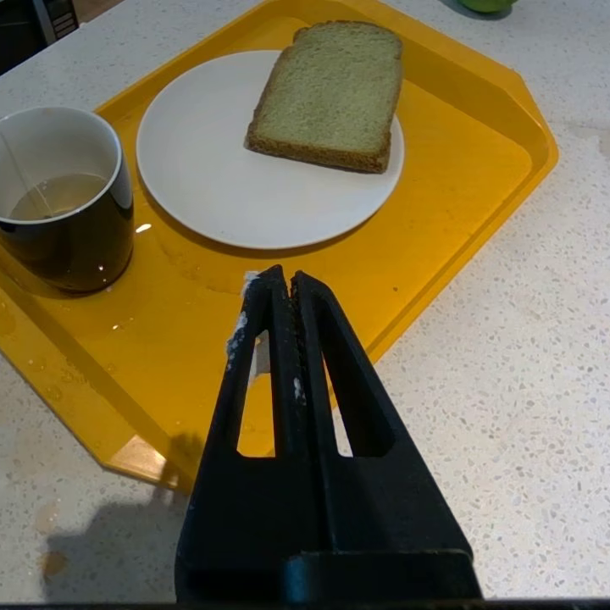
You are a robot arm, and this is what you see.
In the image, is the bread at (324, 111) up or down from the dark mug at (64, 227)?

Up

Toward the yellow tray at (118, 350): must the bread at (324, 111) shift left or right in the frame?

Left

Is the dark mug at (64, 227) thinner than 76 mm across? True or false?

False

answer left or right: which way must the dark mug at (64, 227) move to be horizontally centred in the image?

Right

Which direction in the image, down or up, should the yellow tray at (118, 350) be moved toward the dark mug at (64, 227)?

Up

